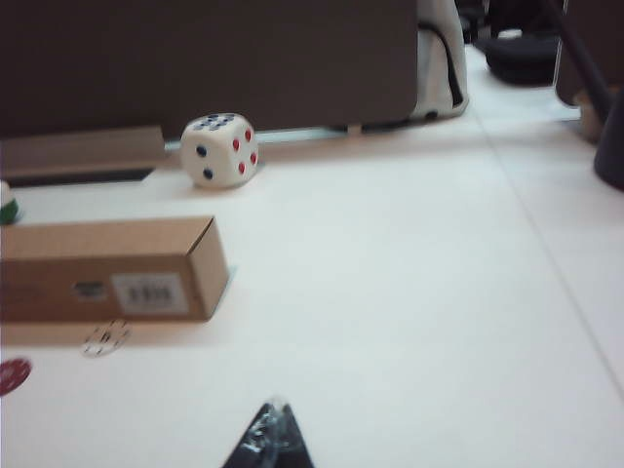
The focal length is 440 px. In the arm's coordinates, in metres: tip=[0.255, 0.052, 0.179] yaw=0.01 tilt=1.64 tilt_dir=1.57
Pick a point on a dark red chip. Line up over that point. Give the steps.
Dark red chip: pixel (16, 370)
Going straight down, the gripper lands: below the image
Offset right in the image ≈ -0.254 m
Offset up in the image ≈ 0.190 m
Image right, in the arm's axes = (cos(yaw), sin(yaw)) = (cos(0.01), sin(0.01)) = (1.000, 0.010)
Image up, in the arm's axes = (-sin(yaw), cos(yaw)) = (-0.010, 1.000)
Move = offset right × image right + offset up × image up = -0.254 × (1.000, 0.010) + 0.190 × (-0.010, 1.000) = (-0.256, 0.187) m
New position = tip + move = (0.255, 0.052) + (-0.256, 0.187) = (-0.001, 0.239) m
Length of the move = √((-0.256)² + 0.187²) = 0.317 m
Lined up to begin with (within 0.02 m)? 0.317 ≥ 0.02, so no
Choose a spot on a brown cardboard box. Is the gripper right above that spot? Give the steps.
Brown cardboard box: pixel (152, 268)
Going straight down, the gripper lands: below the image
Offset right in the image ≈ -0.141 m
Offset up in the image ≈ 0.232 m
Image right, in the arm's axes = (cos(yaw), sin(yaw)) = (cos(0.01), sin(0.01)) = (1.000, 0.010)
Image up, in the arm's axes = (-sin(yaw), cos(yaw)) = (-0.010, 1.000)
Move = offset right × image right + offset up × image up = -0.141 × (1.000, 0.010) + 0.232 × (-0.010, 1.000) = (-0.143, 0.231) m
New position = tip + move = (0.255, 0.052) + (-0.143, 0.231) = (0.112, 0.283) m
Length of the move = √((-0.143)² + 0.231²) = 0.272 m
Lined up (within 0.02 m)? 0.272 ≥ 0.02, so no
